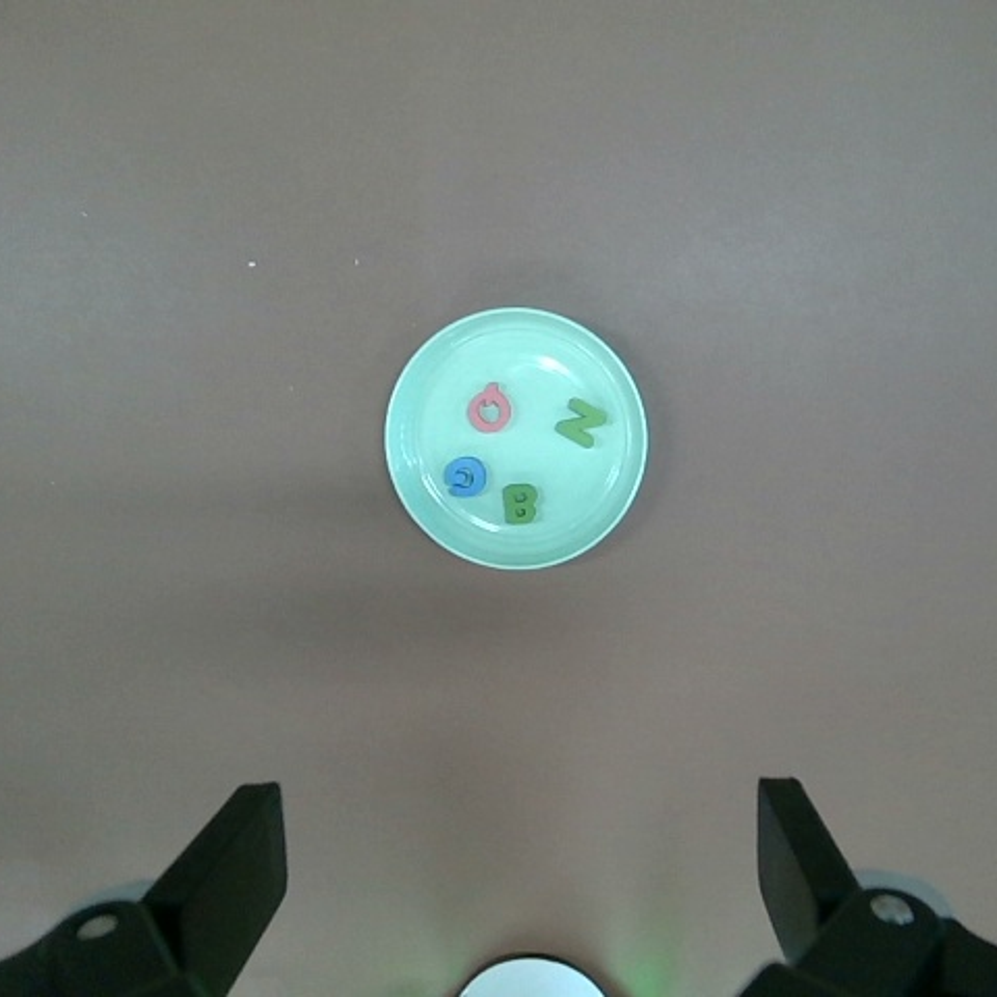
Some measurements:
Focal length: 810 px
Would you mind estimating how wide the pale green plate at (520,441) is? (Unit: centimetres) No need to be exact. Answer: 20
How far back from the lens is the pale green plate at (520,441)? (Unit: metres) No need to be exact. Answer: 0.63
